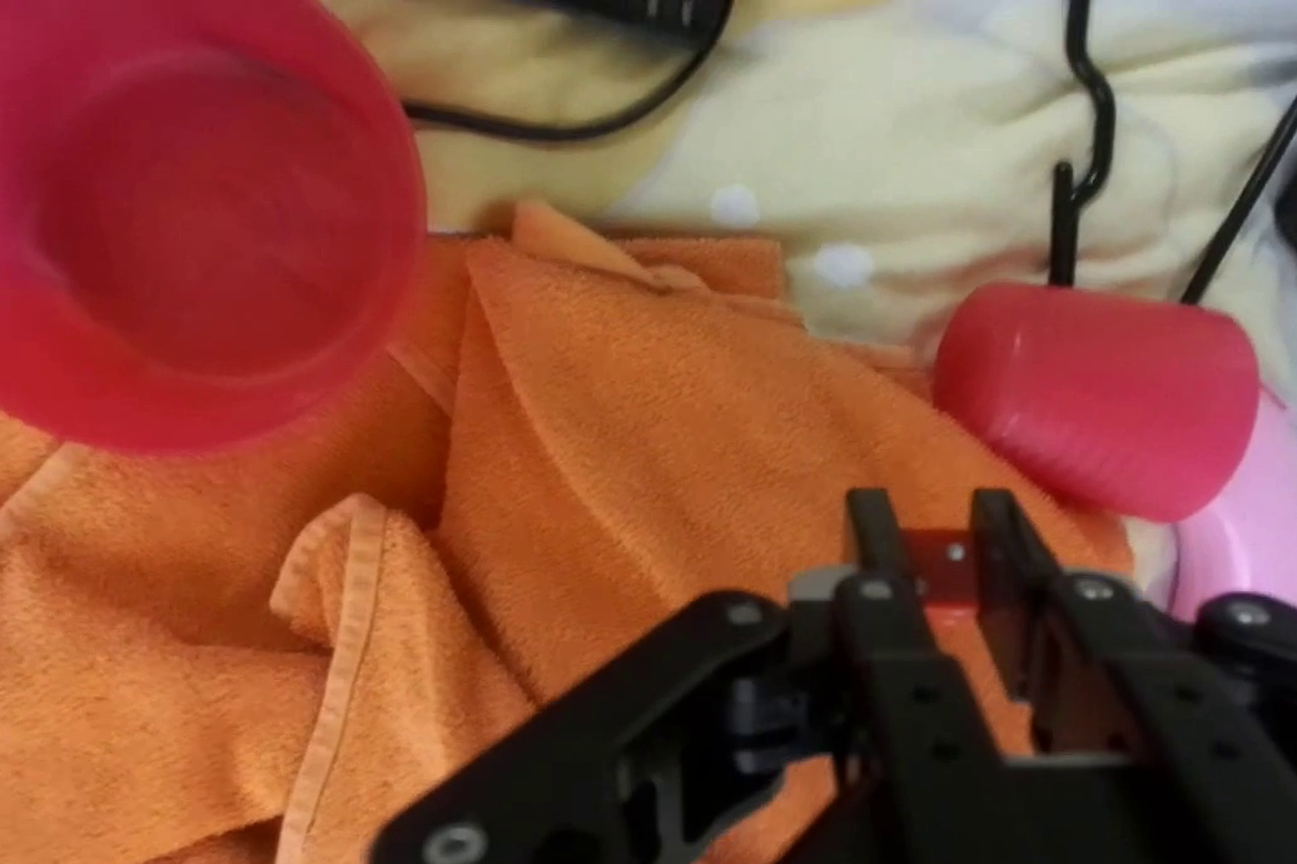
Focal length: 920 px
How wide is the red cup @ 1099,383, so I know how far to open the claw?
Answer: 0.065 metres.
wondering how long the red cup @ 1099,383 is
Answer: 0.099 metres.
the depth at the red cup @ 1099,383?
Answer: 0.281 metres.
